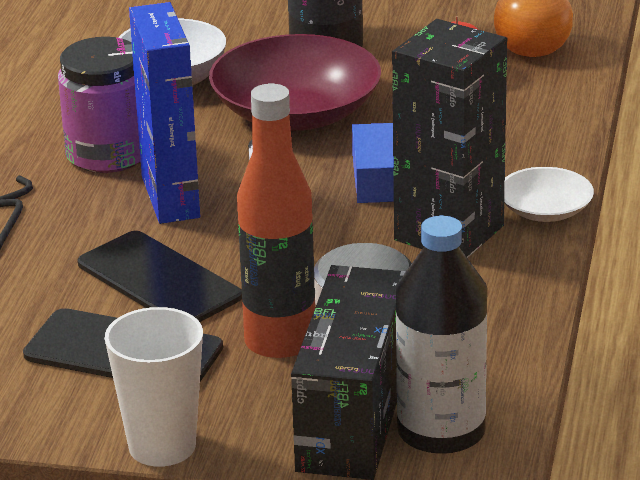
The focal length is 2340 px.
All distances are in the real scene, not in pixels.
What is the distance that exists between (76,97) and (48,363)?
0.33 meters

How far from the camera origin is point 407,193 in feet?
6.70

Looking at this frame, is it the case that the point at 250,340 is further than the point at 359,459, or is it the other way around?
the point at 250,340

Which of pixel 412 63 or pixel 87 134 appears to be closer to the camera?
pixel 412 63

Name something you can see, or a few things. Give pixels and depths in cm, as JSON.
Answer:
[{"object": "box", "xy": [347, 375], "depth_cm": 174.0}, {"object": "jar", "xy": [99, 104], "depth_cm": 214.9}]

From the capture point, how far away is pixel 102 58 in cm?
216.0

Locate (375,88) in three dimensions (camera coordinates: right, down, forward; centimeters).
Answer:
(5.5, -15.0, 232.4)

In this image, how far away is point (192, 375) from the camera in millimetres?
1769

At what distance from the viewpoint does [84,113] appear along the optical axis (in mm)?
2158

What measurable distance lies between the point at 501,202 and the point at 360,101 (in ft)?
0.71

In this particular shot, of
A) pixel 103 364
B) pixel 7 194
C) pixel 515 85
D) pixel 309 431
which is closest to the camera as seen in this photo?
pixel 309 431

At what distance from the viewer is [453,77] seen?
195.5cm

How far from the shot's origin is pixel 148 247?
6.771ft

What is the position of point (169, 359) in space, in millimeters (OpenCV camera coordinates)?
(-112, 89, 1743)

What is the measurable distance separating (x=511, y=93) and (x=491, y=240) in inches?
10.90

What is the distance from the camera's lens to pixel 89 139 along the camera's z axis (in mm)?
2171

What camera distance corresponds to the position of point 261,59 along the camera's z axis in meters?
2.33

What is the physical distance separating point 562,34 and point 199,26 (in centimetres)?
36.6
